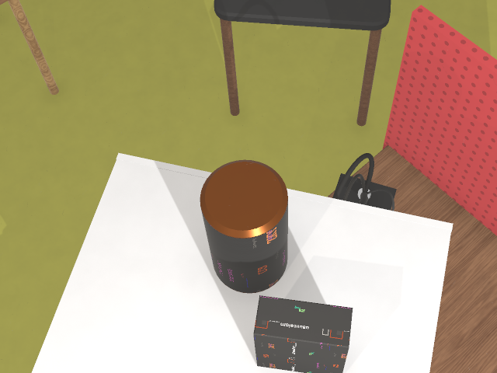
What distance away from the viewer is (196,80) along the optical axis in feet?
7.734

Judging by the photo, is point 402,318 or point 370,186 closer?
point 402,318

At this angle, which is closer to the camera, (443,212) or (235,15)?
(443,212)

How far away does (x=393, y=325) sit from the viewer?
637 mm

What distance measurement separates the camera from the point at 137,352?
0.636m

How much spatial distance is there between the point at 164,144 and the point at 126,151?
0.114 metres

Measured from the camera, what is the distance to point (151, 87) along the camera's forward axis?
2352 millimetres

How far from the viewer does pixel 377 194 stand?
1262mm

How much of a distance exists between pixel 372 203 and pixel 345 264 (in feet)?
1.976

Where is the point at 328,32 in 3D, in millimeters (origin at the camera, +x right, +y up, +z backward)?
(255, 493, -2426)

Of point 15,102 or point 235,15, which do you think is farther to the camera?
point 15,102

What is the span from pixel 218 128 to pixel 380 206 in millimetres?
1083

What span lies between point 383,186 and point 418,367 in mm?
671

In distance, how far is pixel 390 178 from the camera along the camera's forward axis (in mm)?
1445

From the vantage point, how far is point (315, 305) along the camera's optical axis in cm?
55.9

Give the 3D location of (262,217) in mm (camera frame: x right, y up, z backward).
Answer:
(11, -23, -555)

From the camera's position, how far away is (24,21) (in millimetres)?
2060
